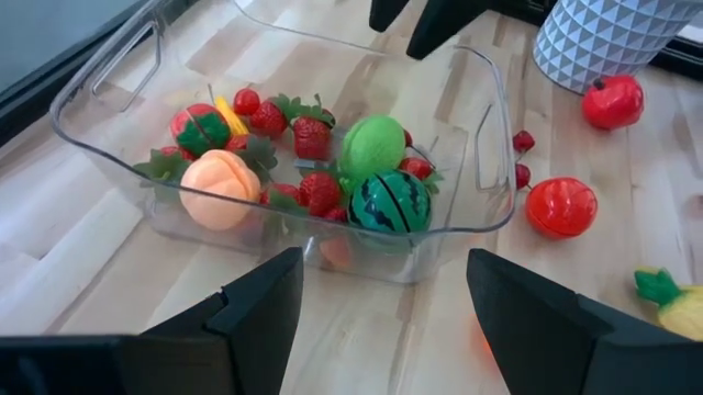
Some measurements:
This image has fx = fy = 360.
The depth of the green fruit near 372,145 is 285 millimetres.
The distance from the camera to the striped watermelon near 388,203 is 237 millimetres.
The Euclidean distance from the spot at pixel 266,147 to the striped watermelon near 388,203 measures 115 millimetres.
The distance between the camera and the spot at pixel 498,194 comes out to 336 millimetres.
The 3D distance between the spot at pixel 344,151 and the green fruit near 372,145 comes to 23 millimetres.
